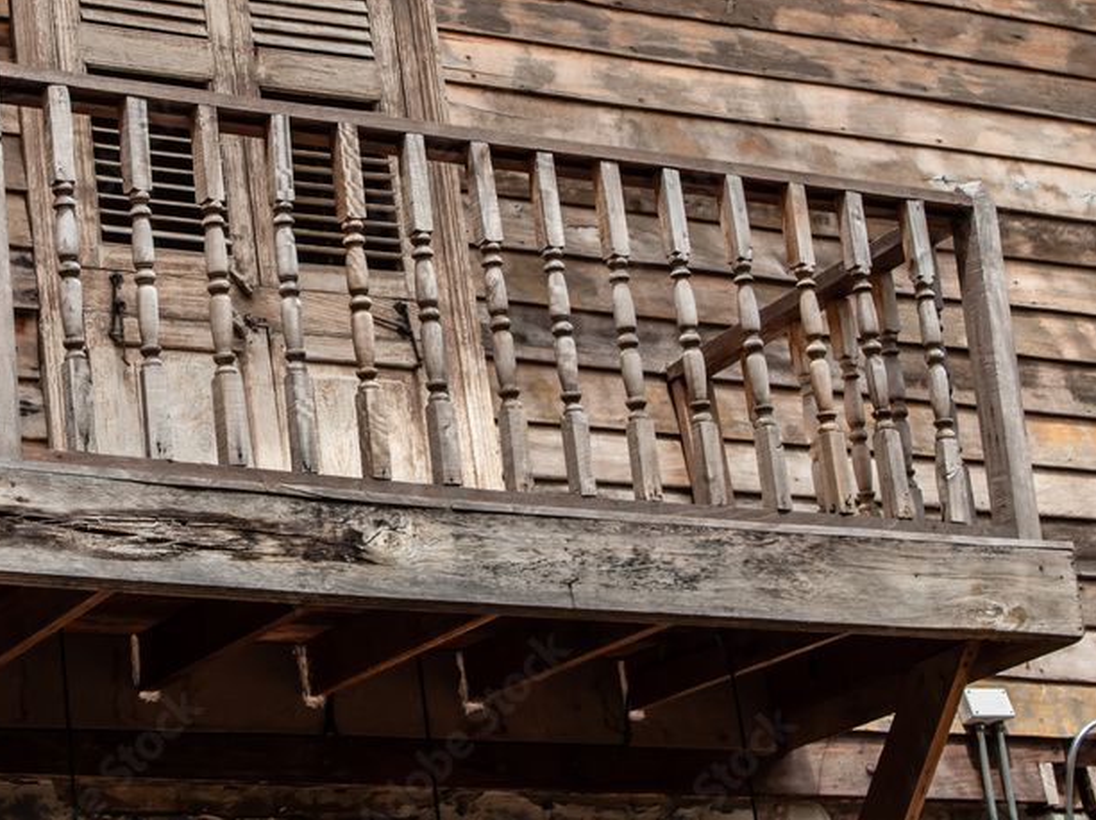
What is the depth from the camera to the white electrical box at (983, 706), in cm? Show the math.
Edge pixels: (958, 712), (1014, 712)
Physical span across the line of sight ≈ 16.1 cm
Span in pixels = 1014 − 958 = 56 px
Focal length ≈ 2310 px
Depth = focal length × physical span ÷ span in pixels = 2310 × 16.1 ÷ 56 = 664.1 cm
